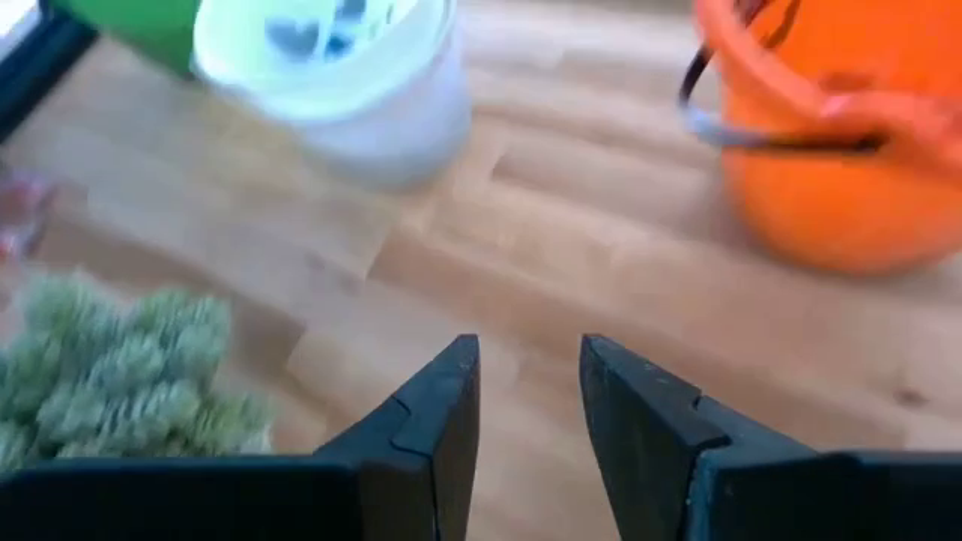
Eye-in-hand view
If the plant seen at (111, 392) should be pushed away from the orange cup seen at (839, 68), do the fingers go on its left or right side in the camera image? Right
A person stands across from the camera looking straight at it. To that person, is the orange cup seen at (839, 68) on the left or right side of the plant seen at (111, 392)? Left
